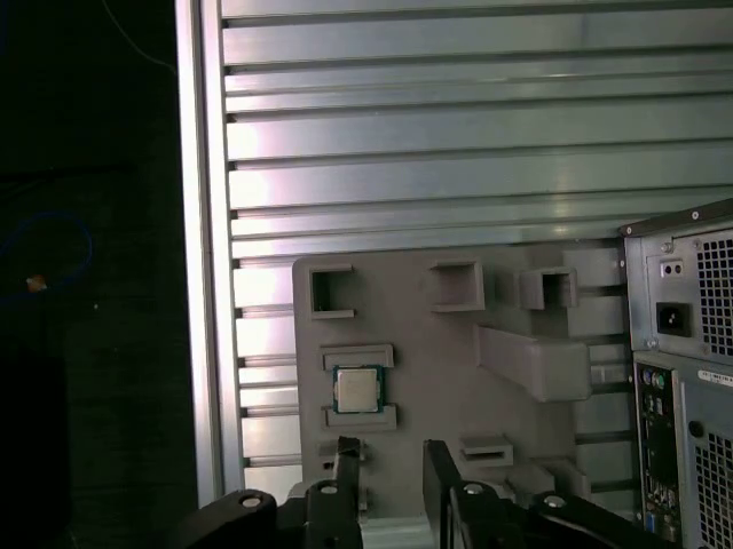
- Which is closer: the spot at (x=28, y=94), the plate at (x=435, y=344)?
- Closer: the plate at (x=435, y=344)
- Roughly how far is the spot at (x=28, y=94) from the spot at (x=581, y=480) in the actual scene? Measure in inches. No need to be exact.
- 60 inches
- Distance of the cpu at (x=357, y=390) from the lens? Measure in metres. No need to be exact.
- Somewhere near 0.34 metres.
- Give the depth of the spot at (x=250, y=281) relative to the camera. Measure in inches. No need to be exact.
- Looks like 14 inches.
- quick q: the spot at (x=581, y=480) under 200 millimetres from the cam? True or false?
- false
